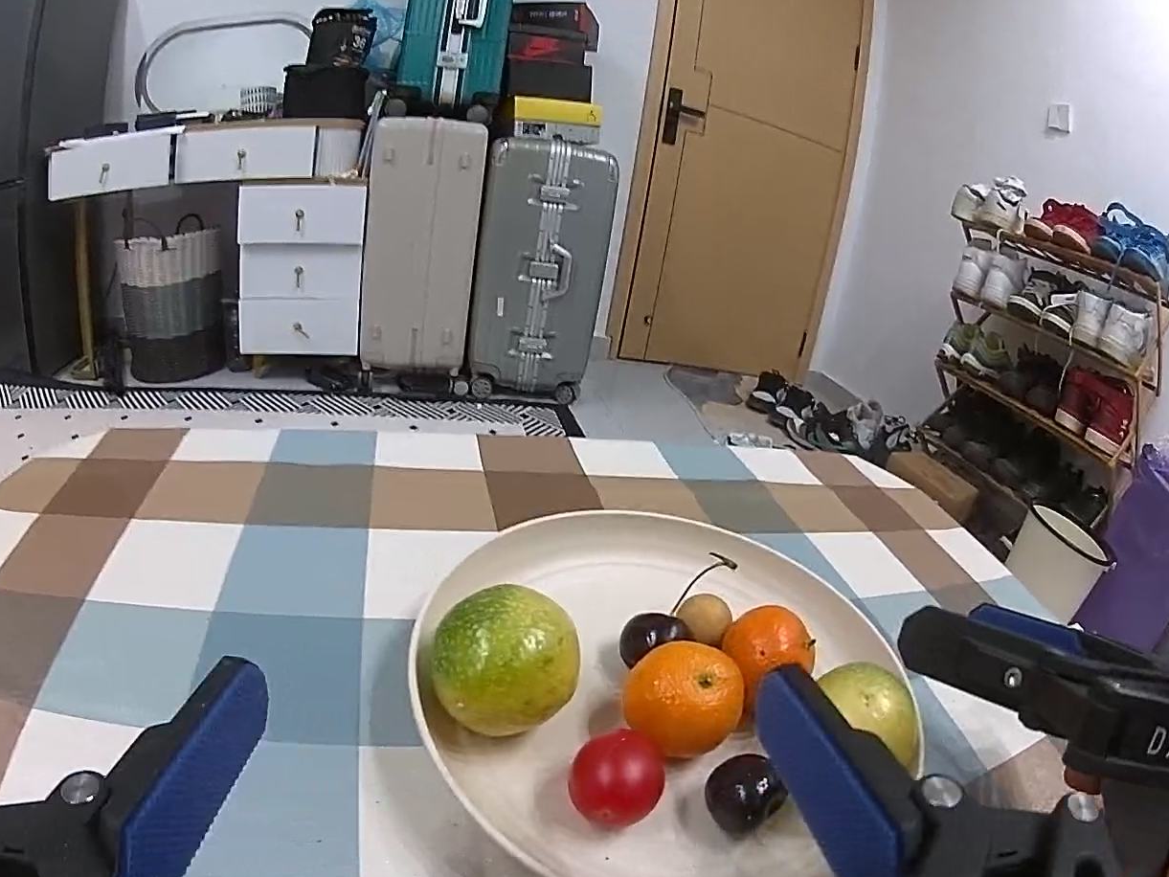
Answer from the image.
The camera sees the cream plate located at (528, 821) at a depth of 6.3 in.
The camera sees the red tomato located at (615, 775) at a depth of 5.9 in.
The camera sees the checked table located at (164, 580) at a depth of 9.1 in.
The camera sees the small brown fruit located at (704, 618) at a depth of 8.6 in.
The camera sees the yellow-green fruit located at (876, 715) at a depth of 5.9 in.
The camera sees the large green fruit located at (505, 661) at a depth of 6.5 in.
